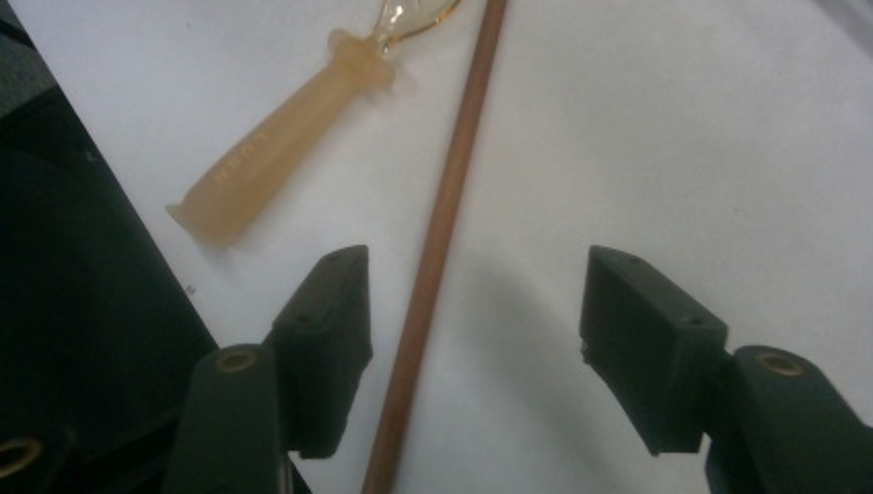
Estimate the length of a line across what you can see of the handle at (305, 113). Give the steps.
Actual span ≈ 7.7 cm
Edge pixels: (189, 230), (371, 48)
Span in the image = √((371 − 189)² + (230 − 48)²) = 257 px
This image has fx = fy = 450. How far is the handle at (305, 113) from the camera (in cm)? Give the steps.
Depth = focal length × actual span / span in the image = 450 × 7.7 / 257 = 13.5 cm
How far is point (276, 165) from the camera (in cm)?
13.3
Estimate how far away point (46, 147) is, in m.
0.28
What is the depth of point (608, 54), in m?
0.14
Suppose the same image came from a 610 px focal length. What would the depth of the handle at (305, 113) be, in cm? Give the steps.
Depth = focal length × actual span / span in the image = 610 × 7.7 / 257 = 18.3 cm
